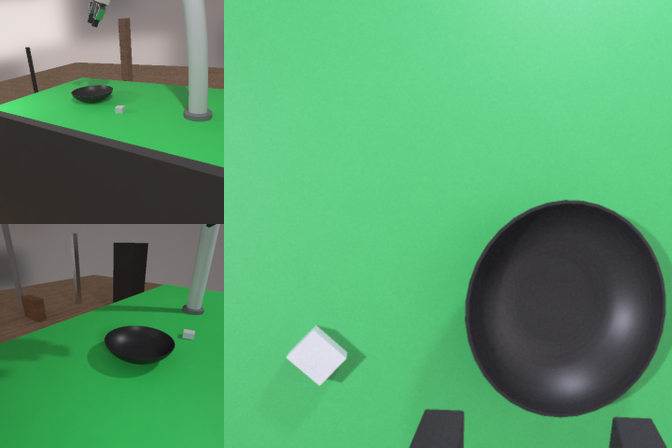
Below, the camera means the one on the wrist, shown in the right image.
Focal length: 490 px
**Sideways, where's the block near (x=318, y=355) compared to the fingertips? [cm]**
15.6 cm left, more or less.

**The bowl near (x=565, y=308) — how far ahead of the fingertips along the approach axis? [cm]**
Around 31.1 cm to go.

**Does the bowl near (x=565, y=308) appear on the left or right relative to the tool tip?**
Looks like right.

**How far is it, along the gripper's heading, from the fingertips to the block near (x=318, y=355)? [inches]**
9.1 in in the pointing direction.

